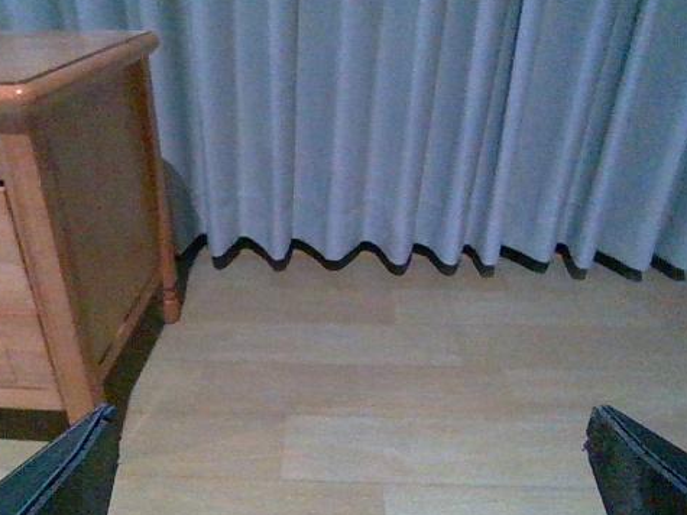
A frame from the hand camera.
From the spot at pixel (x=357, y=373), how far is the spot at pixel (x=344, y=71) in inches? 20.4 inches
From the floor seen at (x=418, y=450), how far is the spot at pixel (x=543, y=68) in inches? 27.1 inches
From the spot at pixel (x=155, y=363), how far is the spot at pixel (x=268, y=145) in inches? 18.1 inches
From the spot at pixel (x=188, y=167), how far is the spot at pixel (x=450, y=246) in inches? 21.9 inches
